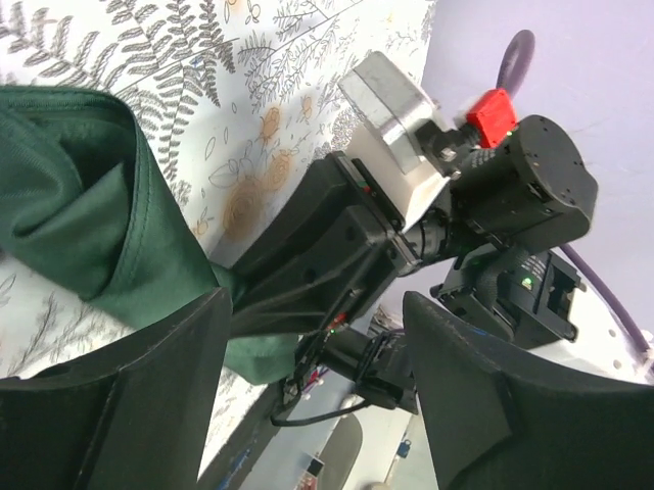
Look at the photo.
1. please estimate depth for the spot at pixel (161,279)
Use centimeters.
17.3 centimetres, roughly.
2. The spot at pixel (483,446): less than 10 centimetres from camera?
Yes
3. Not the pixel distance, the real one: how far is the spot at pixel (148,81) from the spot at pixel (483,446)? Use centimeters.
Estimated: 16.9 centimetres.
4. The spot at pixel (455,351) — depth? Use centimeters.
Roughly 9.2 centimetres from the viewpoint.
